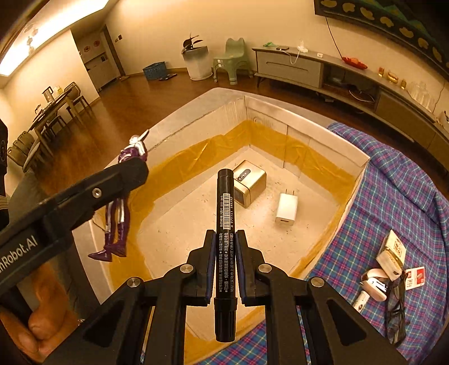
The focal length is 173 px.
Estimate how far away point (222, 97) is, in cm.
52.3
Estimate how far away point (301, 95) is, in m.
1.333
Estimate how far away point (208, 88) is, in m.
1.701
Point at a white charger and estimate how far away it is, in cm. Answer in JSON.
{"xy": [286, 209], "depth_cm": 24.0}
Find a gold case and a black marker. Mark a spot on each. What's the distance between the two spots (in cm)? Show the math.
Gold case: at (249, 184), depth ≈ 24.5 cm
Black marker: at (225, 224), depth ≈ 11.9 cm
Difference in the image plane ≈ 4.8 cm
Depth difference = 24.5 - 11.9 = 12.6 cm
Distance = √(difference in the image plane² + depth difference²) = √(4.8² + 12.6²) = 13.5 cm
